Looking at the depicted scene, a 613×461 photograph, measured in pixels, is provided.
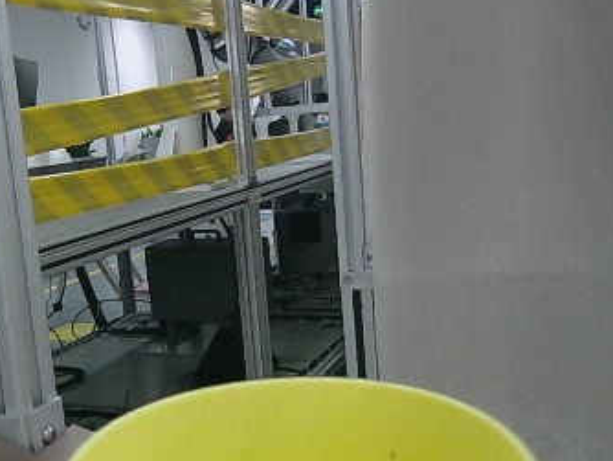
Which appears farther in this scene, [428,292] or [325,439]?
[428,292]

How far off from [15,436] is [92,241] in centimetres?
118.3

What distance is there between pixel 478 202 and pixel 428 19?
20.8 centimetres

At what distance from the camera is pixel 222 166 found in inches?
88.56

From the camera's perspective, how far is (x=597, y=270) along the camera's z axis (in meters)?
0.914

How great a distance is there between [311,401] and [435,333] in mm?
831

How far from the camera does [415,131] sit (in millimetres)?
967

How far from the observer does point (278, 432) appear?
162mm

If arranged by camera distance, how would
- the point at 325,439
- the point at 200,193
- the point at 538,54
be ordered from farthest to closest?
1. the point at 200,193
2. the point at 538,54
3. the point at 325,439

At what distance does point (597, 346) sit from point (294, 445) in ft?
2.717

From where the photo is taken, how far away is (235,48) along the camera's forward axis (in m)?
2.258

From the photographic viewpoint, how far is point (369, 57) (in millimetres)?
981

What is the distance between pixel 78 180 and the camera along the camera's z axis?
1.617 m

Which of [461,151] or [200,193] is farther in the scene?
[200,193]

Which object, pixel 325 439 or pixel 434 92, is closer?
pixel 325 439

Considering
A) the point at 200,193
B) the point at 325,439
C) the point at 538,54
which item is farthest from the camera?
the point at 200,193

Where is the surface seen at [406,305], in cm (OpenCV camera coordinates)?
(11.3, 8.6, 97.8)

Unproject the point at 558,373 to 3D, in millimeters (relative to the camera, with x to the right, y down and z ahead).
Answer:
(275, 157, 951)

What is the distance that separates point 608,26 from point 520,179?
17.4 cm

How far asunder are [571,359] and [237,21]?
5.124ft

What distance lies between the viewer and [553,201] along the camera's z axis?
928mm

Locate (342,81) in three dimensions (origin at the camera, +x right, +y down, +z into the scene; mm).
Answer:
(40, -168, 974)

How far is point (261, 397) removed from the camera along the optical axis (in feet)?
0.531
